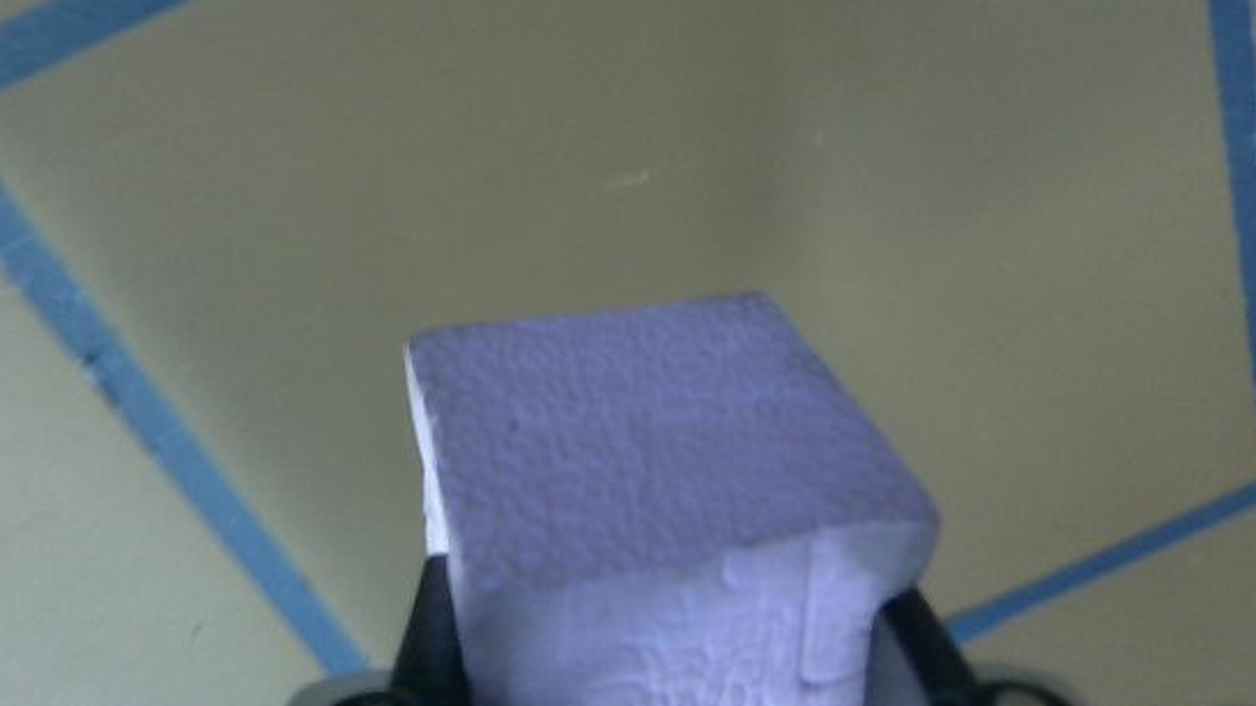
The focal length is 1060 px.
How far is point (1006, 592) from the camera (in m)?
0.290
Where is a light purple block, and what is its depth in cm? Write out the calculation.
Location: (677, 523)
Endpoints: (452, 575), (934, 521)
Size in the image = √((934 − 452)² + (575 − 521)²) = 485 px
True size ≈ 5.8 cm
Distance from the camera = focal length × true size ÷ size in the image = 1060 × 5.8 ÷ 485 = 12.7 cm
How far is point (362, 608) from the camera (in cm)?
25.2
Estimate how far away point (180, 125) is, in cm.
19.7
